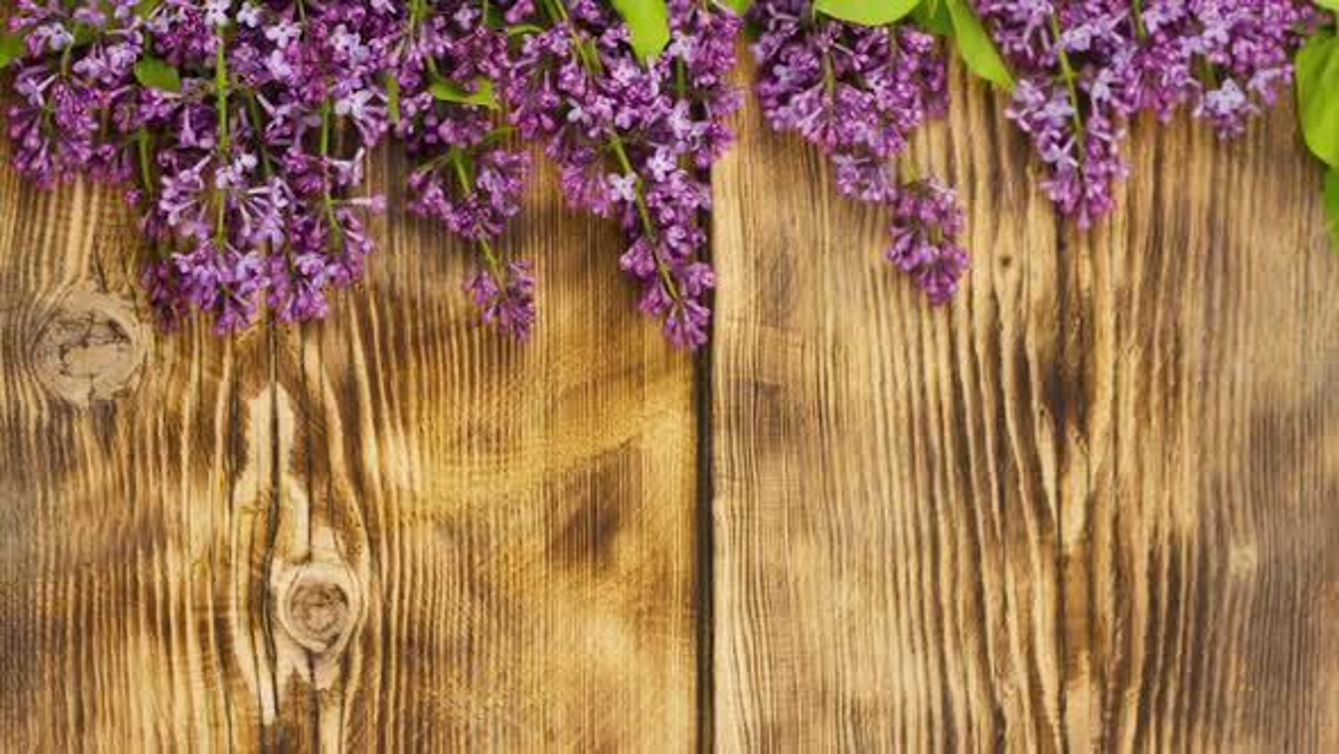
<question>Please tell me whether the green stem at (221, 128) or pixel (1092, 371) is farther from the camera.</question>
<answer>pixel (1092, 371)</answer>
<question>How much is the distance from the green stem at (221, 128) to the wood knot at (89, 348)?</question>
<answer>roughly 7.8 cm</answer>
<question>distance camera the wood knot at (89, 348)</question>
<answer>roughly 67.8 cm</answer>
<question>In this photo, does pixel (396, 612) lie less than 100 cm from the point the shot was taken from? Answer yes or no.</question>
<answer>yes</answer>
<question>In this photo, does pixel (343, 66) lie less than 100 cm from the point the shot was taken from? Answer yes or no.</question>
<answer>yes</answer>
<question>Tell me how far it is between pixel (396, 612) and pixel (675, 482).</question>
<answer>roughly 8.6 cm</answer>
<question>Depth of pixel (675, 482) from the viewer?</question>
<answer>roughly 71.5 cm</answer>
